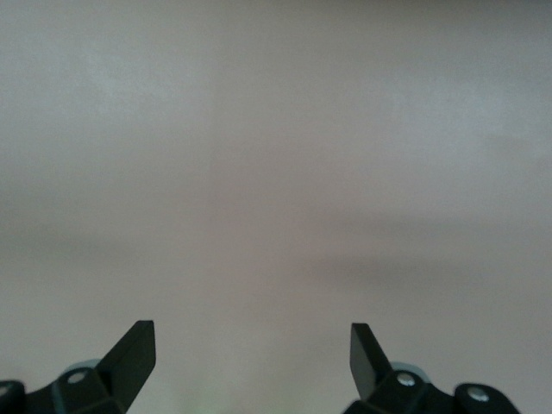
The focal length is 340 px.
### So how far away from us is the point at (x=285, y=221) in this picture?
23.0 inches

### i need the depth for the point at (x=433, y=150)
22.3 inches

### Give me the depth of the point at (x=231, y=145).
21.8 inches

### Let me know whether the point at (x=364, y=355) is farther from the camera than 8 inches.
nope

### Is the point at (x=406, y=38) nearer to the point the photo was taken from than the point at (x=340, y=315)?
yep

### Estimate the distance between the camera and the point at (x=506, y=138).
22.4 inches

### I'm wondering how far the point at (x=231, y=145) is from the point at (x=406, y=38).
12.9 inches

